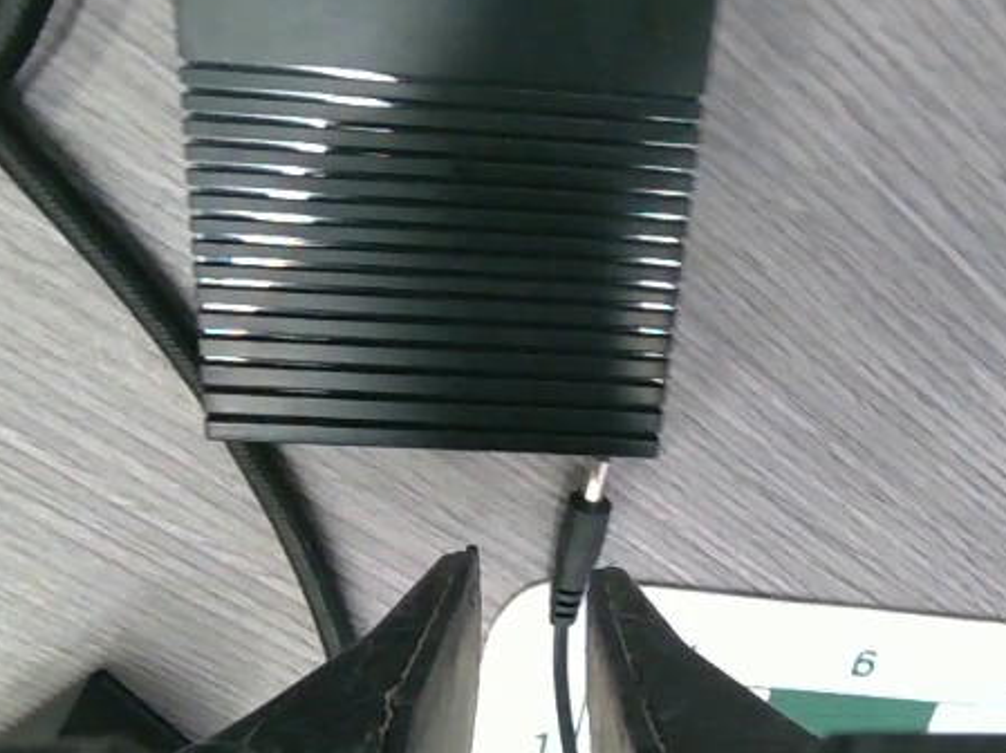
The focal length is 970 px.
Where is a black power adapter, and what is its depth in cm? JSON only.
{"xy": [442, 75], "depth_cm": 11.9}
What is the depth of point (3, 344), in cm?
15.7
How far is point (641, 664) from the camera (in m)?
0.099
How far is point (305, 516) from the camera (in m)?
0.173
